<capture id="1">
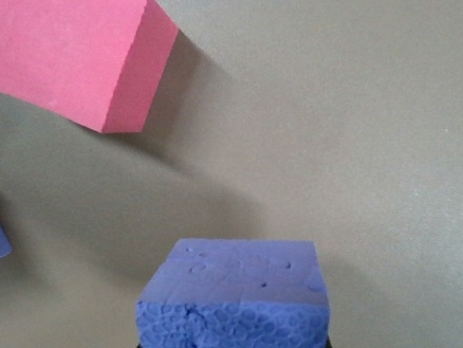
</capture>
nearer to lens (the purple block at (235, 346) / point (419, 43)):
purple block at (235, 346)
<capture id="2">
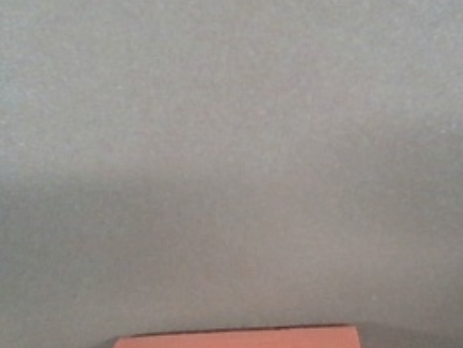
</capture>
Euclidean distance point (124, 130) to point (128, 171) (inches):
0.4
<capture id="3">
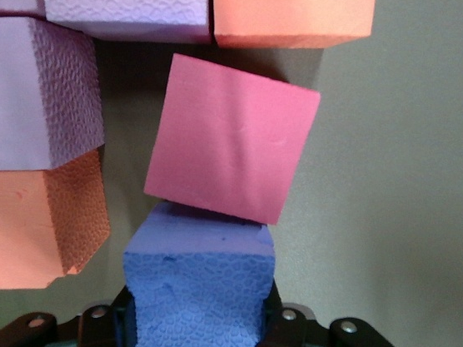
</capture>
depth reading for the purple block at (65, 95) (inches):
5.6
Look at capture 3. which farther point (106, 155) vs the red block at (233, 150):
point (106, 155)
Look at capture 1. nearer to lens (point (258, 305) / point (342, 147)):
point (258, 305)
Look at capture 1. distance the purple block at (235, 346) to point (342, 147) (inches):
5.5
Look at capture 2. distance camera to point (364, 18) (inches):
6.8
